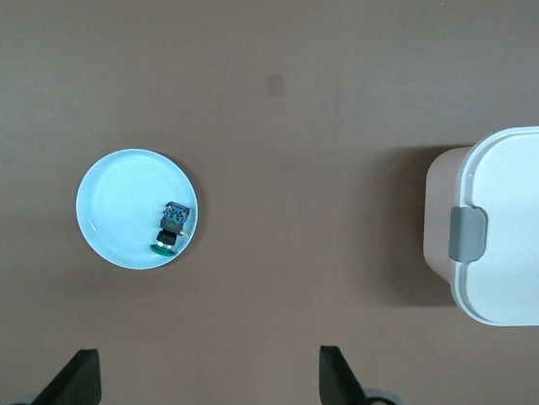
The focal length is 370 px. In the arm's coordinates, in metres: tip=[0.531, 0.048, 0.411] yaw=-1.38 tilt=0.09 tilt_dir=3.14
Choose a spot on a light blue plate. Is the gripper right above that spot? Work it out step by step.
Light blue plate: pixel (127, 189)
Spot straight below the gripper: (233, 206)
Error right in the picture ≈ -0.162 m
Error up in the picture ≈ 0.028 m
Picture right, in the arm's axes = (cos(yaw), sin(yaw)) = (cos(-1.38), sin(-1.38)) = (0.190, -0.982)
Picture up, in the arm's axes = (-sin(yaw), cos(yaw)) = (0.982, 0.190)
Move = error right × picture right + error up × picture up = -0.162 × (0.190, -0.982) + 0.028 × (0.982, 0.190) = (-0.003, 0.164) m
Target = tip + move = (0.531, 0.048) + (-0.003, 0.164) = (0.528, 0.212) m
Length of the move = √((-0.003)² + 0.164²) = 0.164 m
Lined up (within 0.02 m)? 0.164 ≥ 0.02, so no
